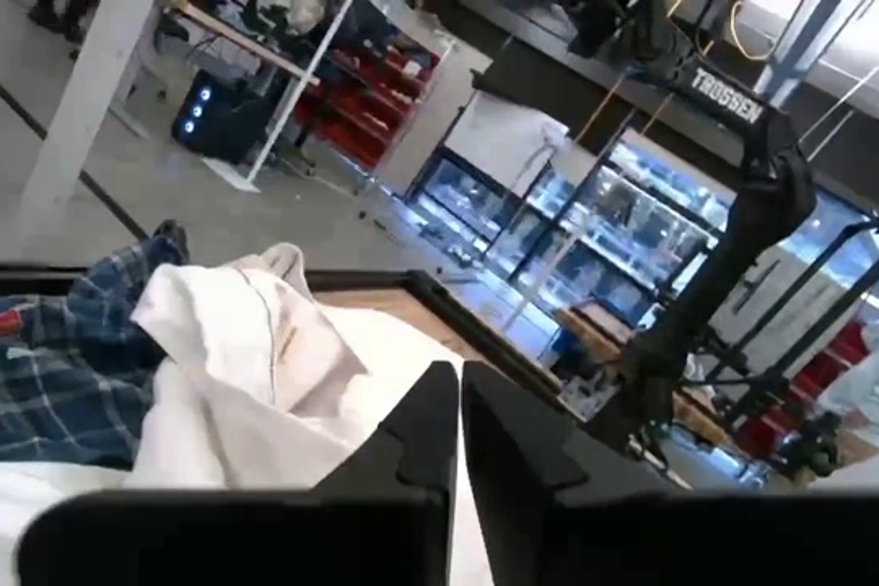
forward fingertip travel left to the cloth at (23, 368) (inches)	6
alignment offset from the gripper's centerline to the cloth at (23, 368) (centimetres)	left: 22; down: 8
